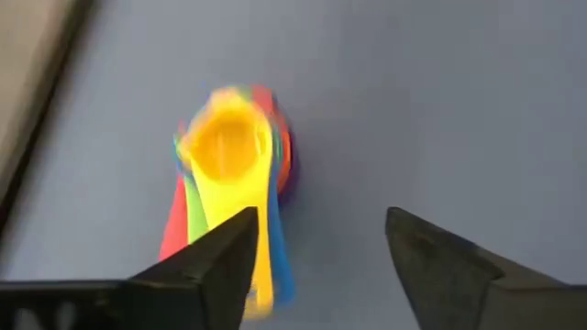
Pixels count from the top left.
From the lens, pixel [58, 108] is about 32 cm away.
The 3D distance between pixel [75, 63] and pixel [58, 108] comes to 5 cm.
In camera coordinates, pixel [138, 256] has a depth of 28 cm.
Pixel [75, 63] is more remote from the camera than pixel [155, 245] by 4 cm.
From the viewpoint of this photo, pixel [477, 52] is 25 cm away.
Pixel [401, 301] sits 24 cm from the camera.
